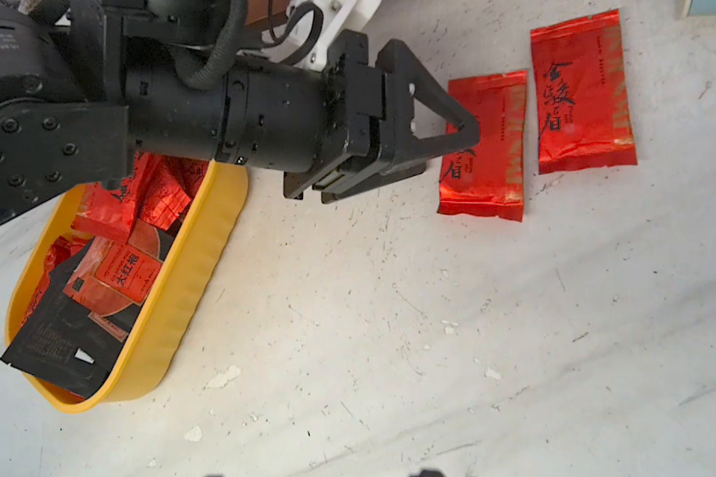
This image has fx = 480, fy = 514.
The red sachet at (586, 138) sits 30 cm from the camera.
